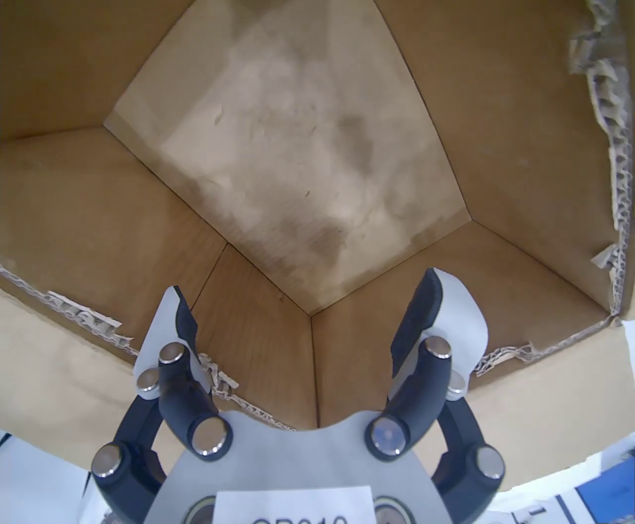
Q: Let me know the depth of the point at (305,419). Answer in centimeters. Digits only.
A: 21.1
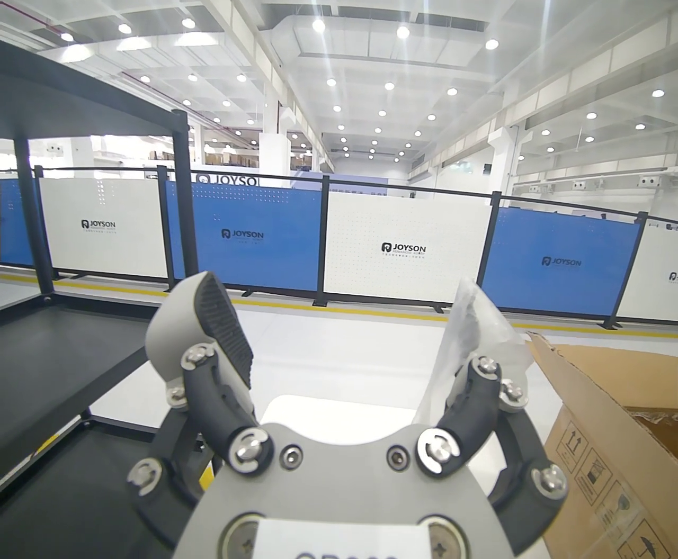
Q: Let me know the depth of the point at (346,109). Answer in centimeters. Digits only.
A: 904.6
